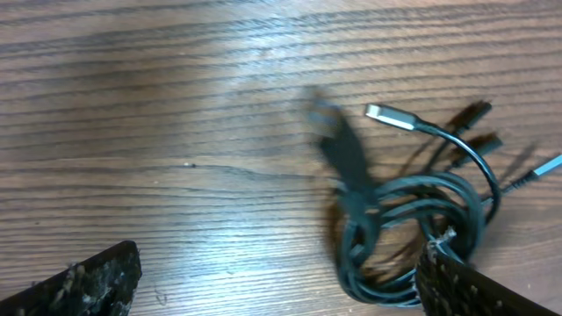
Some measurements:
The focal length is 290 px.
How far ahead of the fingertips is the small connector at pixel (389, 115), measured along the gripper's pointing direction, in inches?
4.1 in

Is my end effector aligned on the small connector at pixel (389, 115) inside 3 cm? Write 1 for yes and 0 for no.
0

